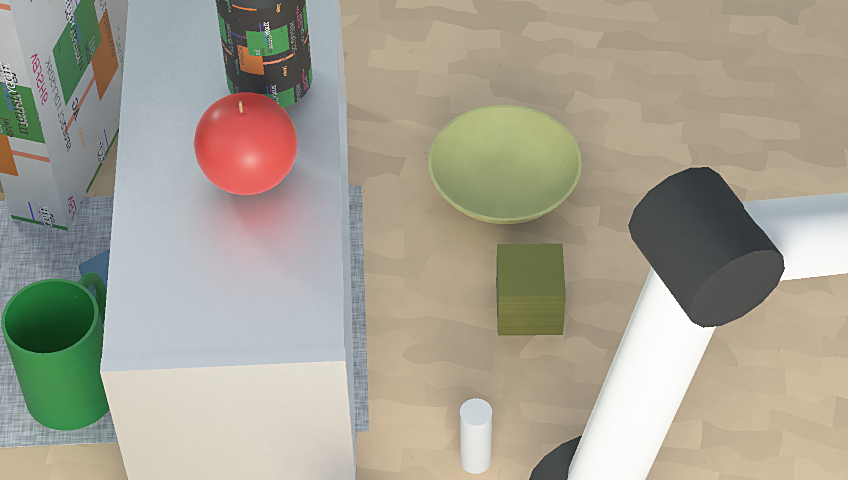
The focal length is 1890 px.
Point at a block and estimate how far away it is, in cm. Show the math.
Position in the image: (530, 289)
Opposite edges: (530, 244), (531, 334)
Apparent span = sqrt((531 - 530)^2 + (334 - 244)^2) = 90 px
Actual span: about 7.9 cm
Depth = focal length * actual span / apparent span = 1890 * 7.9 / 90 = 165.9 cm
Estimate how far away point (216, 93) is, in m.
1.554
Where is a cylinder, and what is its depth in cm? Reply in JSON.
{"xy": [475, 435], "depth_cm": 153.4}
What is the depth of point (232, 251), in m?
1.450
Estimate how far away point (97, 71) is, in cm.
173.7
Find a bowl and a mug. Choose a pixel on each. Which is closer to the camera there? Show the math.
Bowl: pixel (504, 163), depth: about 178.8 cm
Mug: pixel (54, 327), depth: about 162.2 cm
Comparison: 162.2 < 178.8
Closer to the camera: mug
